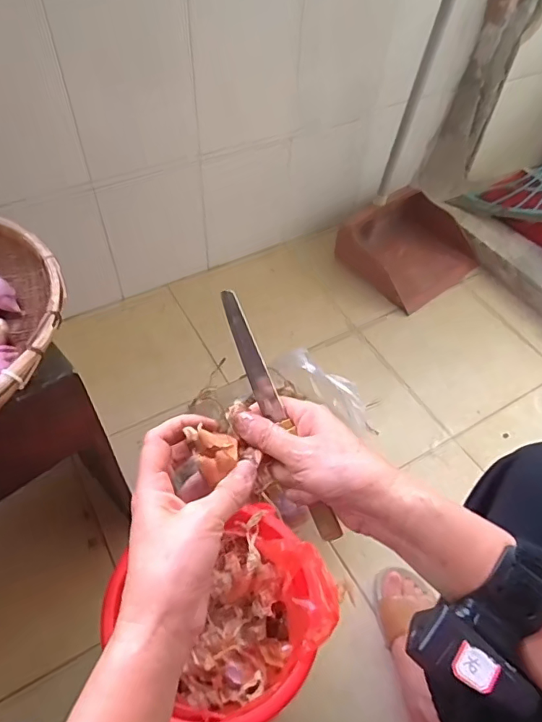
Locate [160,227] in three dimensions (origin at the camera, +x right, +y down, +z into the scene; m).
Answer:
(-0.218, -0.262, 0.977)

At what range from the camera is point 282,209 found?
114.0cm

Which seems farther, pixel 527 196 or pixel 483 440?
pixel 527 196

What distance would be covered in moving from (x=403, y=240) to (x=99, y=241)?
27.58 inches

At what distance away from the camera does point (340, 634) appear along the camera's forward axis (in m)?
0.69

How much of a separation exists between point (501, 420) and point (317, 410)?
72.1 centimetres

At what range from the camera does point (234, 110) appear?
873 millimetres

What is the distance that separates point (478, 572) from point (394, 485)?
0.07 meters

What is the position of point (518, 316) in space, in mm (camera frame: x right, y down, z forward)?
(547, -98, 1097)

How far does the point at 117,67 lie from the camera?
2.454 feet

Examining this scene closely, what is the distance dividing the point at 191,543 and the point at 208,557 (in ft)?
0.04

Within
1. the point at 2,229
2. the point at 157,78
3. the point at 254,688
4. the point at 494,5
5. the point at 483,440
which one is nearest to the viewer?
the point at 2,229

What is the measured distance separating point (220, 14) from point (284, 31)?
12.1 centimetres

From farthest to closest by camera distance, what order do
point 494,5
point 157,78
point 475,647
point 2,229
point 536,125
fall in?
1. point 536,125
2. point 494,5
3. point 157,78
4. point 2,229
5. point 475,647

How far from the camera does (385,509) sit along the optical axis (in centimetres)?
30.7

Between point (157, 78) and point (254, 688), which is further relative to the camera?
point (157, 78)

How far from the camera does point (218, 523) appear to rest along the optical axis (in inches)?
11.49

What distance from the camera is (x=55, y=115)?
74.2 centimetres

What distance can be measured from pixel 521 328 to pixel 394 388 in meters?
0.35

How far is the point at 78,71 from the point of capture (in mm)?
719

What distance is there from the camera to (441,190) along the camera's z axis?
130.2 cm

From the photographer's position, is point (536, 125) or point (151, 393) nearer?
point (151, 393)

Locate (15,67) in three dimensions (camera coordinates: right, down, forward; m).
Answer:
(-0.349, -0.401, 0.678)
